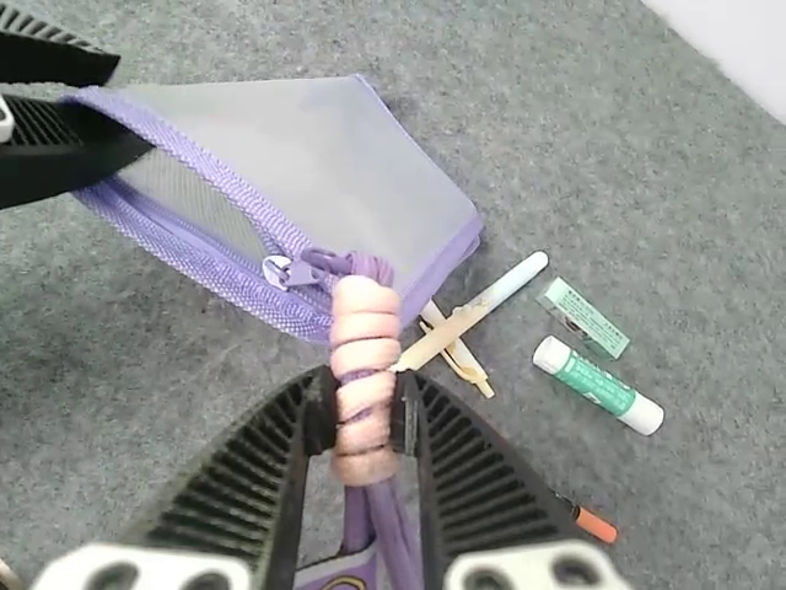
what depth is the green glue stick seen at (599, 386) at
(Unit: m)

0.323

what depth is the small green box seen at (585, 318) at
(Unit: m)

0.337

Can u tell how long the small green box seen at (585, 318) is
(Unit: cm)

6.0

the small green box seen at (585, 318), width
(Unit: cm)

1.9

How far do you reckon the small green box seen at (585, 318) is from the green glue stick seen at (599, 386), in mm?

41

